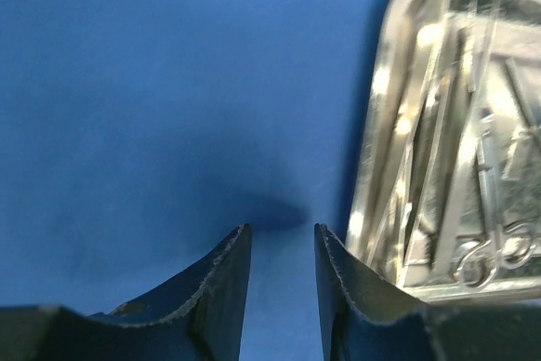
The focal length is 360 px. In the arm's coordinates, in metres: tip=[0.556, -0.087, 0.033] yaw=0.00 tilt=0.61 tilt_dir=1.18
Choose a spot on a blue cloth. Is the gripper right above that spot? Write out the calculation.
Blue cloth: pixel (184, 82)
Spot straight below the gripper: (278, 219)
Gap right in the picture ≈ -0.035 m
Gap up in the picture ≈ 0.058 m
Picture right, in the arm's axes = (cos(yaw), sin(yaw)) = (cos(0.00), sin(0.00)) = (1.000, 0.000)
Picture up, in the arm's axes = (-sin(yaw), cos(yaw)) = (0.000, 1.000)
Move = gap right * picture right + gap up * picture up = -0.035 * (1.000, 0.000) + 0.058 * (0.000, 1.000) = (-0.035, 0.058) m
Target = tip + move = (0.556, -0.087) + (-0.035, 0.058) = (0.521, -0.029) m
Length of the move = sqrt((-0.035)^2 + 0.058^2) = 0.068 m
Lined up (within 0.02 m)? 0.068 >= 0.02, so no
